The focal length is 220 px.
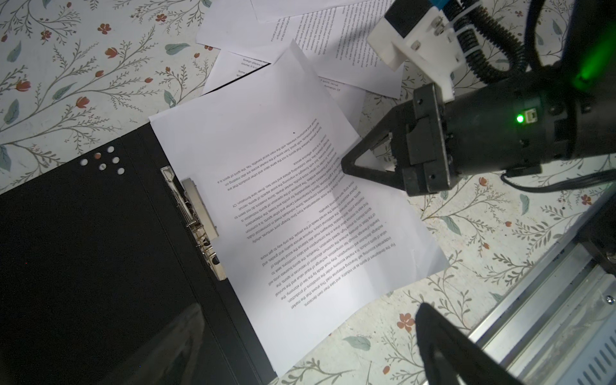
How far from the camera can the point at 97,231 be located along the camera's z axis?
0.234m

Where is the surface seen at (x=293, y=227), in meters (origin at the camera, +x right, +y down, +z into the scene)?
(-0.017, 0.038, 0.249)

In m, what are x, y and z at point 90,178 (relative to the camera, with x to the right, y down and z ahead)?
(-0.249, -0.015, 0.247)

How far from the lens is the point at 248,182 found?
257 millimetres

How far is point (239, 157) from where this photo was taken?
26.3 cm

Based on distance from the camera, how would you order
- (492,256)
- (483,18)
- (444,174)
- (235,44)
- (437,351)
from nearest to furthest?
(437,351), (444,174), (483,18), (492,256), (235,44)

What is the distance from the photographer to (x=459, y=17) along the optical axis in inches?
6.28

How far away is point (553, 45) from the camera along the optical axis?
35.3 cm

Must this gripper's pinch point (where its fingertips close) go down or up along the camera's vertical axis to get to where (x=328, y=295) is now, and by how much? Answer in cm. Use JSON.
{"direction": "down", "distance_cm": 5.4}

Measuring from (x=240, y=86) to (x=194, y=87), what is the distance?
0.200 ft

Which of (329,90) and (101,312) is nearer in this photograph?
(101,312)

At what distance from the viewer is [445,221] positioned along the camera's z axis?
269 mm

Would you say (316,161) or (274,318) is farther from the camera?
(316,161)

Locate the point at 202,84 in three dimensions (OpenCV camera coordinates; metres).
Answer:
(-0.141, -0.134, 0.288)

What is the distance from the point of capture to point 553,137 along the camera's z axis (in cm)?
12.6

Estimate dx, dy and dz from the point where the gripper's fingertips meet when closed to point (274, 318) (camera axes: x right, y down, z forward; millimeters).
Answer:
(-35, 72, 132)

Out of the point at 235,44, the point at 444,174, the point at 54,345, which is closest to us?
the point at 444,174

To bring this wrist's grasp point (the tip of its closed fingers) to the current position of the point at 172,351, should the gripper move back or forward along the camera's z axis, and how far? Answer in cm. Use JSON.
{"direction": "back", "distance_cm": 2.0}

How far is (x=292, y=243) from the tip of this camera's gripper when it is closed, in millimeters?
152

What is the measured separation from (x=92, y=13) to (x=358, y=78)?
1.248 ft

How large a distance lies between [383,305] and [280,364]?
0.123 meters

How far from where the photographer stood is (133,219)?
240 mm

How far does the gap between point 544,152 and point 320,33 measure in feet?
0.996

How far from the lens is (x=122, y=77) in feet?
0.924

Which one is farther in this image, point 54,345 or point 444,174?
point 54,345

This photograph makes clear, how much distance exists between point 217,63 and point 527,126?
0.333m

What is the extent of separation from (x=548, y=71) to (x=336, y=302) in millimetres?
237
